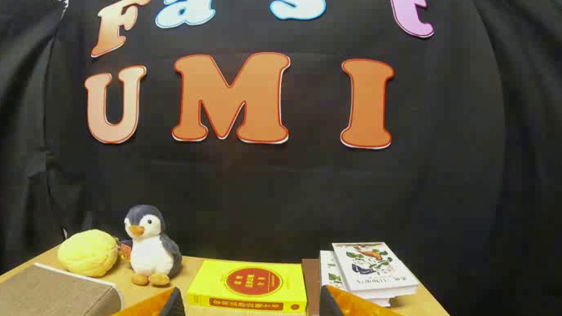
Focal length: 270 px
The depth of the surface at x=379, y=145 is 76 centimetres.
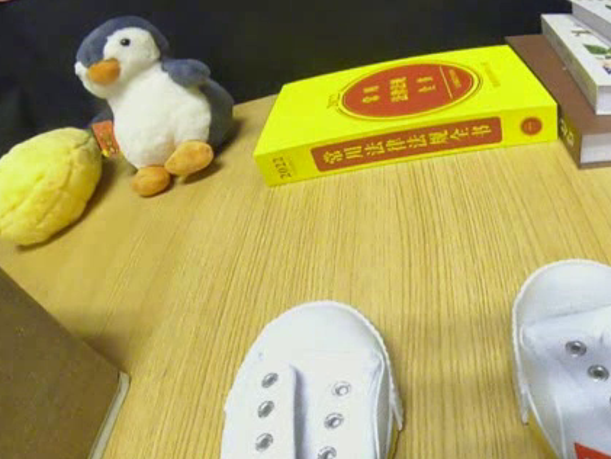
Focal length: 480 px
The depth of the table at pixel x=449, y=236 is 32 centimetres.
